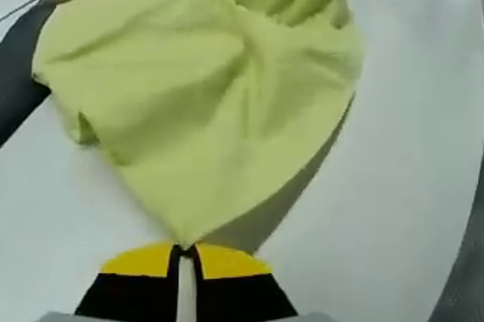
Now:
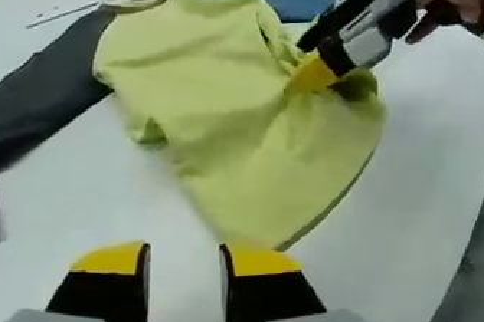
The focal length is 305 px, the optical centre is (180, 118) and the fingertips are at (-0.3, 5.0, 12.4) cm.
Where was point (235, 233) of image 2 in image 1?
[188, 228]
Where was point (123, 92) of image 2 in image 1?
[59, 91]
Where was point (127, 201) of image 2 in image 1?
[71, 212]
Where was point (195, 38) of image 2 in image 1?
[136, 14]
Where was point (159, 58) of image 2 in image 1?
[98, 44]
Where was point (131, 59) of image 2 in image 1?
[70, 51]
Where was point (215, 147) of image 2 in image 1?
[155, 134]
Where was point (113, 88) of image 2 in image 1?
[50, 88]
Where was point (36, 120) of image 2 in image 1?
out of view
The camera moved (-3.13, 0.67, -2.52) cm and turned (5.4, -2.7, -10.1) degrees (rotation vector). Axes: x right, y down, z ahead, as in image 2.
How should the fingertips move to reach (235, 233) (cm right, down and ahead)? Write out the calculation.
Match in image 1: (188, 228)
Lens distortion: small
Without the rotation = (188, 228) rotated by (-5.4, 2.7, 10.1) degrees = (180, 263)
Shift in x = 180 − 235 = -55 px
Pixels from centre = 180 − 180 = 0 px
Depth = (focal length × move right − pixels from centre × move ahead) ÷ shift = (305 × (-3.13) − 0 × (-2.52)) ÷ (-55) = (-954.65 − 0) ÷ (-55) = -954.65 ÷ (-55) = 17.4 cm
Right of the camera ≈ 3.4 cm
Down from the camera ≈ 7.1 cm
From the fingertips = (right, down, depth) − fingertips = (3.4, 7.1, 17.4) − (-0.3, 5.0, 12.4) = (3.7, 2.1, 5.0) cm
Between the fingers? no
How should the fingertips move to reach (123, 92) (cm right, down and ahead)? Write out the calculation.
Match in image 1: (59, 91)
Lens distortion: too large to triangulate
Depth by eye ≈ 26.3 cm
Right of the camera = (x − centre x) × depth ÷ focal length = (123 − 180) × 26.3 ÷ 305 = -4.9 cm
Down from the camera = (y − centre y) × depth ÷ focal length = (92 − 118) × 26.3 ÷ 305 = -2.2 cm
From the fingertips = (right, down, depth) − fingertips = (-4.9, -2.2, 26.3) − (-0.3, 5.0, 12.4) = (-4.6, -7.2, 13.9) cm
Between the fingers? no
